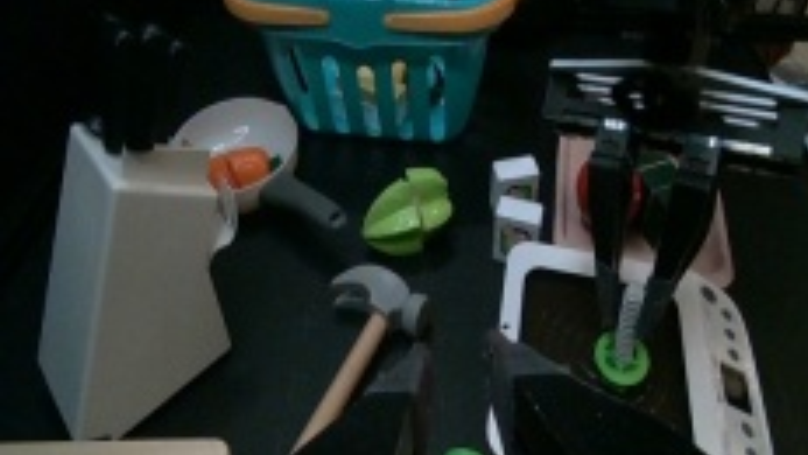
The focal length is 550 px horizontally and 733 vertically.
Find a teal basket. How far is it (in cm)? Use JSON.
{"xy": [379, 19], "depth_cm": 45.6}
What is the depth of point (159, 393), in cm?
36.6
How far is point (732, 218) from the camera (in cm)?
49.8
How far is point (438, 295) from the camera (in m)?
0.442
